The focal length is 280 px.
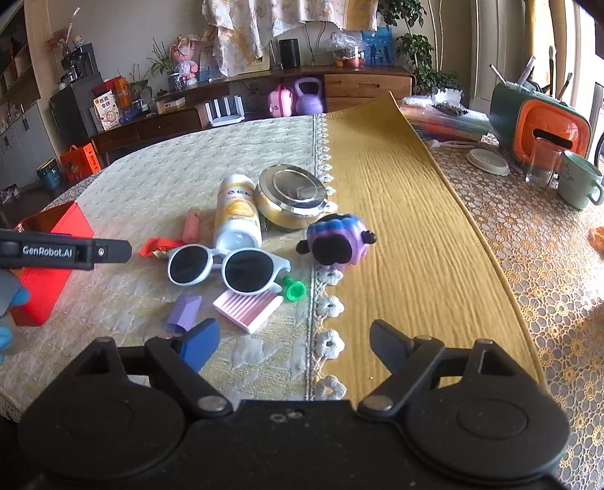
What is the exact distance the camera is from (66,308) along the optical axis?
0.244 metres

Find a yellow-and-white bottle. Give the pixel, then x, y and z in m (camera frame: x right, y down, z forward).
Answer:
[236,215], at (-0.054, -0.038, 0.248)

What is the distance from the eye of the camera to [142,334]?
0.705 feet

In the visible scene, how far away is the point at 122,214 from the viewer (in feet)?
1.235

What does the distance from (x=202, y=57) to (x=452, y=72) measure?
168.4 centimetres

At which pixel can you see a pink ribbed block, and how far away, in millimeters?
(247, 307), 218 millimeters

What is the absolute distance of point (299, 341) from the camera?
201 mm

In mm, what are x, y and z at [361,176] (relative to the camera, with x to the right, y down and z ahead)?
(87, -110, 365)

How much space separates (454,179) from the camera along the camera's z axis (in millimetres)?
354

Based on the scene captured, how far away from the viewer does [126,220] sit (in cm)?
36.1

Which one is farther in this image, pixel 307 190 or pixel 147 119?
pixel 147 119

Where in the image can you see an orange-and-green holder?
[544, 124]

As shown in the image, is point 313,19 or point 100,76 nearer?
point 313,19

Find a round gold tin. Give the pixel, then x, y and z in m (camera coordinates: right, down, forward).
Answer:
(291, 196), at (-0.005, -0.060, 0.273)

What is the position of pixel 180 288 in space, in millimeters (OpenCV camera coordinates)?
(-110, 30, 251)

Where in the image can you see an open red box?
(53, 271)

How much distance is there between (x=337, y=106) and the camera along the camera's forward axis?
1447 millimetres

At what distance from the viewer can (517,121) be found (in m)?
0.314

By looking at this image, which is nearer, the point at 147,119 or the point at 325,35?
the point at 325,35

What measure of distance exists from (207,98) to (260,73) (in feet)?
1.364

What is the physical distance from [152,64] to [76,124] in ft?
2.899

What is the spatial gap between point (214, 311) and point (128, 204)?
0.296 m

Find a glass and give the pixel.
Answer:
(542, 166)
